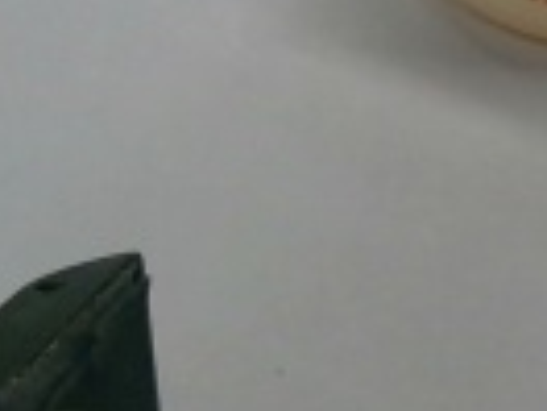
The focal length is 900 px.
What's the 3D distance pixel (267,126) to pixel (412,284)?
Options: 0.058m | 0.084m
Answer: 0.058m
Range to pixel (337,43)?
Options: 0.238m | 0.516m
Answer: 0.238m
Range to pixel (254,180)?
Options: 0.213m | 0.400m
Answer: 0.213m
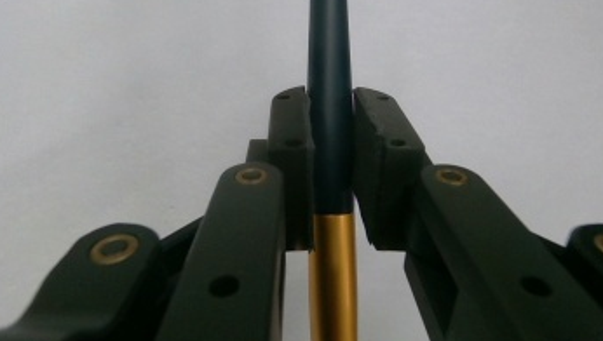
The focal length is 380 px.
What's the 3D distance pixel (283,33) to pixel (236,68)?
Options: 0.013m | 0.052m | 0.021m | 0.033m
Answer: 0.033m
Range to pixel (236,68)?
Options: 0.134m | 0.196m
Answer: 0.196m
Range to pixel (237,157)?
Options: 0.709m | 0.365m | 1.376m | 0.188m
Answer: 0.188m
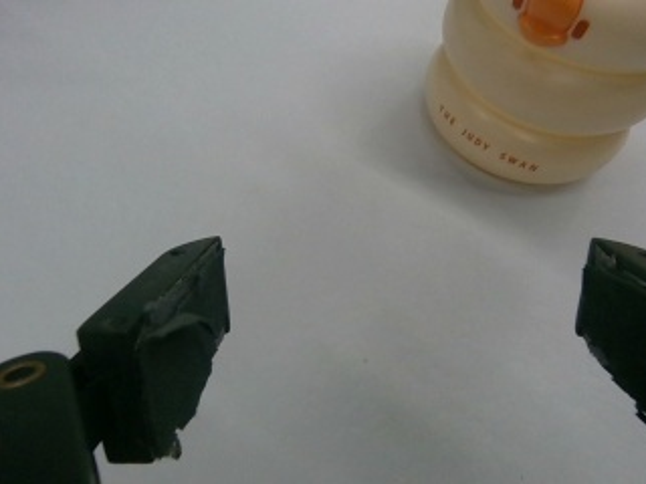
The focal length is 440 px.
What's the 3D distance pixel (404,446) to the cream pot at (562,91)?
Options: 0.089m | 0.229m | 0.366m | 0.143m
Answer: 0.143m
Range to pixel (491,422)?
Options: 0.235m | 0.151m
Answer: 0.151m
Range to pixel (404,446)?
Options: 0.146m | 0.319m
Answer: 0.146m
